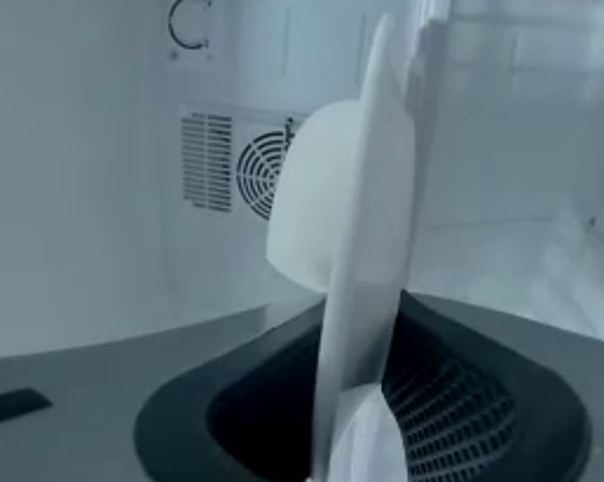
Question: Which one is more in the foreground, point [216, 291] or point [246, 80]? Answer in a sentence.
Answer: Of point [216, 291] and point [246, 80], the camera is closer to point [246, 80].

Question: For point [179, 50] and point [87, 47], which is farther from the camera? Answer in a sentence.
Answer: Of point [179, 50] and point [87, 47], the one farther from the camera is point [179, 50].

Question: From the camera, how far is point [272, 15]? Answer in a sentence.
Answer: The distance between the lens and point [272, 15] is 23.3 centimeters.

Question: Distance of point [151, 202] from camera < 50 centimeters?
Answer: yes

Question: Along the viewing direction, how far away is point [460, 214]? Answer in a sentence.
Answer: The depth of point [460, 214] is 28.0 centimeters.

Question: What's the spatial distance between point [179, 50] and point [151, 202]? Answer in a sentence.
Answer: A string stretched from point [179, 50] to point [151, 202] would measure 14.1 centimeters.

